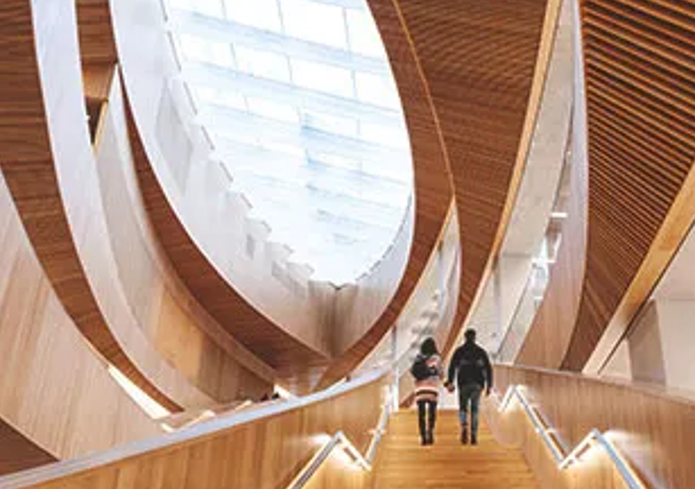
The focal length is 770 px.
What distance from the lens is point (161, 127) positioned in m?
11.4

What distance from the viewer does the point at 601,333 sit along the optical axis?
631 cm

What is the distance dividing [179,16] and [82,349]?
8.99 m

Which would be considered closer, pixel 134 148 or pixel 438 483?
pixel 438 483

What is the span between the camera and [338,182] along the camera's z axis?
19.5 meters

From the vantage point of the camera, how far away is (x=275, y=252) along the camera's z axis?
1703cm

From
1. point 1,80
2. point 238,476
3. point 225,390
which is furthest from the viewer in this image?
point 225,390

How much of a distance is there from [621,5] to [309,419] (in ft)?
7.70

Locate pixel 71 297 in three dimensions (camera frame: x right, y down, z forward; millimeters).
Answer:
(-2707, 526, 8328)

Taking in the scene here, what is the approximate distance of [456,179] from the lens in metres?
8.78

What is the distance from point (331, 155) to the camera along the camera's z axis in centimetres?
1802

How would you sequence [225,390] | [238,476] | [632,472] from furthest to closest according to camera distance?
[225,390] > [632,472] > [238,476]

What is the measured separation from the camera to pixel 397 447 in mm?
7217

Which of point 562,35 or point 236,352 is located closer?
point 562,35

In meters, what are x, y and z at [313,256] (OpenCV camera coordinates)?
(-0.88, 0.35, 22.93)

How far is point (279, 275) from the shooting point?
16692mm

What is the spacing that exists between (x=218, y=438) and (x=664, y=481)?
5.45 feet

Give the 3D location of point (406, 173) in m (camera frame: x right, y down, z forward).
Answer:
(1.36, -1.59, 17.21)

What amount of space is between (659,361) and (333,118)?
1166 centimetres

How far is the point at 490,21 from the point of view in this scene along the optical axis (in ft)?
17.2

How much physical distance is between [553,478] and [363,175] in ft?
45.0

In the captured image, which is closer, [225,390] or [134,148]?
[134,148]

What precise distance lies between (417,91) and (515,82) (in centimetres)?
186
